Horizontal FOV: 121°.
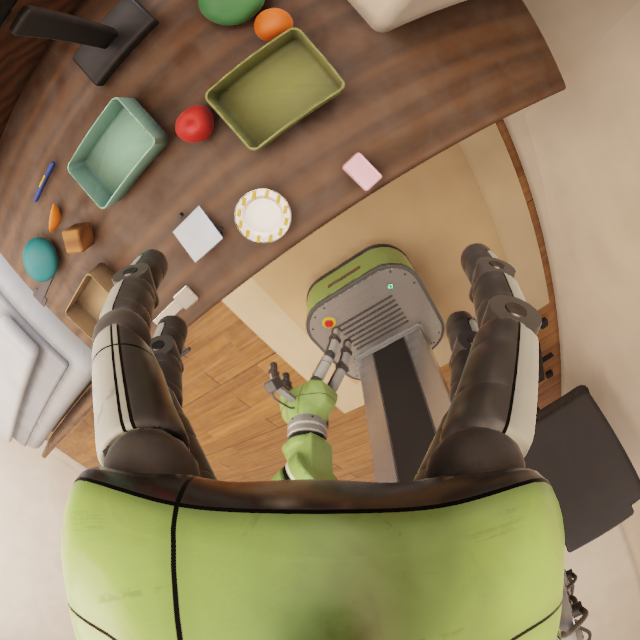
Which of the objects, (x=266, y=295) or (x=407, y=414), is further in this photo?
(x=266, y=295)

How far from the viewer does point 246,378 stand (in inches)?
64.49

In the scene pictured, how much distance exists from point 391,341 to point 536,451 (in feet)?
2.826

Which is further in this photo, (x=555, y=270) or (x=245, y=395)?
(x=245, y=395)

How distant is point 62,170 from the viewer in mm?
310

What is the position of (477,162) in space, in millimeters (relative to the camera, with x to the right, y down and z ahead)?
(617, -617, 962)

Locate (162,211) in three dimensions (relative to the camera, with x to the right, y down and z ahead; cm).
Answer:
(-22.4, -15.4, 37.1)

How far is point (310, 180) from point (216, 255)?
172mm

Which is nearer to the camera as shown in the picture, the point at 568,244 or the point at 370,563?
the point at 370,563

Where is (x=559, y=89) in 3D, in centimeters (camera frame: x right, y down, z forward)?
(35.3, -34.0, 25.0)

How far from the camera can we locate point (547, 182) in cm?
85.4

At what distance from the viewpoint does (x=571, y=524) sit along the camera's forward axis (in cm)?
69.1

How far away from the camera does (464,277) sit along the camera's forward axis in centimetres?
125.8

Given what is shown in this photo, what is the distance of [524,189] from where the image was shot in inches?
40.30

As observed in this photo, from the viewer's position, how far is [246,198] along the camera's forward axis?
1.184 feet

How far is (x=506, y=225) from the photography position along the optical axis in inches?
43.70

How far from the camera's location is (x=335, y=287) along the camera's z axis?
1.048m

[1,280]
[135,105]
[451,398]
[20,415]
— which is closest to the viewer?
[451,398]

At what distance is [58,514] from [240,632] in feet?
13.944

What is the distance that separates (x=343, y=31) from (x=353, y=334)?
0.963 metres

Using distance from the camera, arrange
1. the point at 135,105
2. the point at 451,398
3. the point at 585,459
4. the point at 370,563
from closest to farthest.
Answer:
the point at 370,563
the point at 451,398
the point at 135,105
the point at 585,459

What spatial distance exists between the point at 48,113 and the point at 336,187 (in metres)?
0.479

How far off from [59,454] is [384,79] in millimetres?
4376
